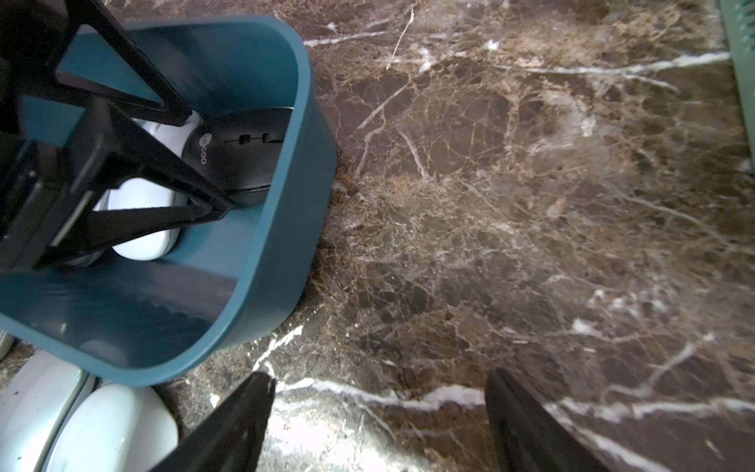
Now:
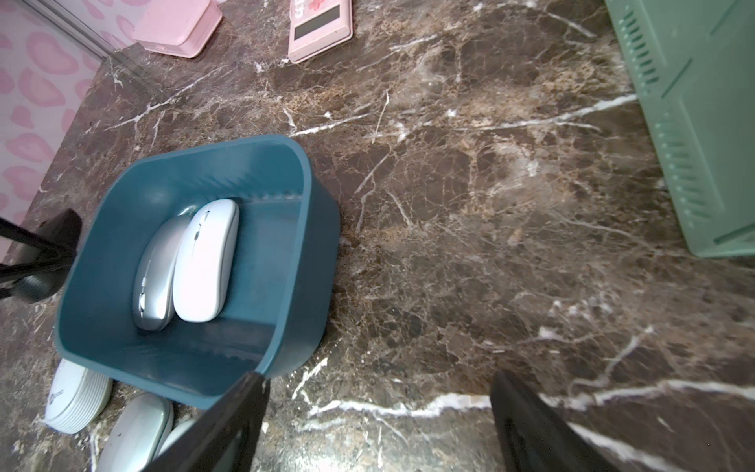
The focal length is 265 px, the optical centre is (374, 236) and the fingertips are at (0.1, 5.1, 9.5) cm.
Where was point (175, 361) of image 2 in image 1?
[102, 312]
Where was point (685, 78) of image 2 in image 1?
out of view
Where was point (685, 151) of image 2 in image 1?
out of view
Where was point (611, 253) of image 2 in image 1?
[674, 241]
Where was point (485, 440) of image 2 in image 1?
[491, 445]
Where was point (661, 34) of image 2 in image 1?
out of view
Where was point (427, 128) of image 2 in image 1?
[459, 60]
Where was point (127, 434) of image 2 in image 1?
[28, 394]
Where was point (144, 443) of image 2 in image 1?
[52, 408]
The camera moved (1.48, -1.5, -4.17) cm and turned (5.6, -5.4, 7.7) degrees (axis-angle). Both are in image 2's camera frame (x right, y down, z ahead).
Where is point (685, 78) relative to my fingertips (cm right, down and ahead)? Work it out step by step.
Same point in image 1: out of view, so can't triangulate
Estimated depth ≈ 13.3 cm
Right of the camera ≈ 15.7 cm
Down from the camera ≈ -7.5 cm
Offset = (right, down, depth) - fingertips = (15.7, -7.5, 13.3) - (0.1, 5.1, 9.5) = (15.6, -12.6, 3.8) cm
Between the fingers? no
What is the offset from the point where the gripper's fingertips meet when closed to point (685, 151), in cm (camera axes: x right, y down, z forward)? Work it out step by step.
Same point in image 1: out of view, so can't triangulate
Estimated depth ≈ 13.8 cm
Right of the camera ≈ 16.3 cm
Down from the camera ≈ -4.1 cm
Offset = (right, down, depth) - fingertips = (16.3, -4.1, 13.8) - (0.1, 5.1, 9.5) = (16.2, -9.2, 4.3) cm
Between the fingers? no
